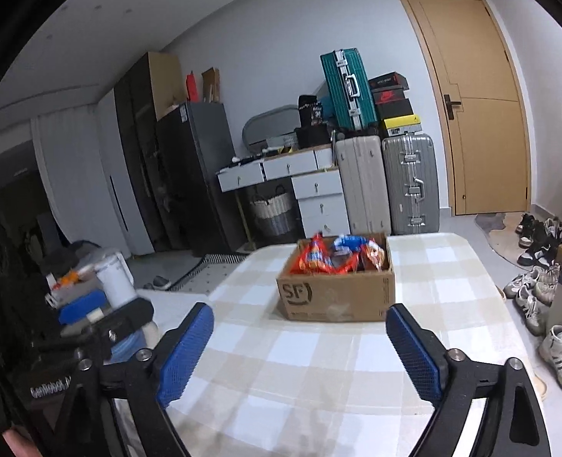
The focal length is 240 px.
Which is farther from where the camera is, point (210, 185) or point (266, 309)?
point (210, 185)

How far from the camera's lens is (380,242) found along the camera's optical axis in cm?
49.5

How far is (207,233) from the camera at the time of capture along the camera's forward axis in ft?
7.741

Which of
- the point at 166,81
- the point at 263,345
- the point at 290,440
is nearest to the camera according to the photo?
the point at 290,440

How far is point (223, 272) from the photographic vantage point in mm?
2106

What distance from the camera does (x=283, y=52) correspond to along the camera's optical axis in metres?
1.919

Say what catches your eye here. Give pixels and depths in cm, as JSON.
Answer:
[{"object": "brown cardboard box marked SF", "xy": [337, 294], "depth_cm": 39.6}, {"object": "checked table", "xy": [308, 362], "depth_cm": 34.5}, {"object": "floor", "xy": [501, 267], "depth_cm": 96.5}]

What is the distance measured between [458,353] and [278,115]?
7.501 ft

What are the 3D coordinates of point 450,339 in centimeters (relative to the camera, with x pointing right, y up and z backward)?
(27.8, -18.1, -28.3)

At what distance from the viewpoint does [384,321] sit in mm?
383

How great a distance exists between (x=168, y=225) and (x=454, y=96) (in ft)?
11.065

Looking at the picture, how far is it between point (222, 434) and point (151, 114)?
2.909 m

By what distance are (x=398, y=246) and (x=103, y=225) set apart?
12.236 ft

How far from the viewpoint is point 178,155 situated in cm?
213.4

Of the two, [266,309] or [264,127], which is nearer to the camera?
[266,309]

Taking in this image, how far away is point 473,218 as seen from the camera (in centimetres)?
169.9

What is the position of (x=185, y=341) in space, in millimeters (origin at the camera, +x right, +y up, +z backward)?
(-41, -46, -85)

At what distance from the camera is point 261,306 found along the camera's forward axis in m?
0.538
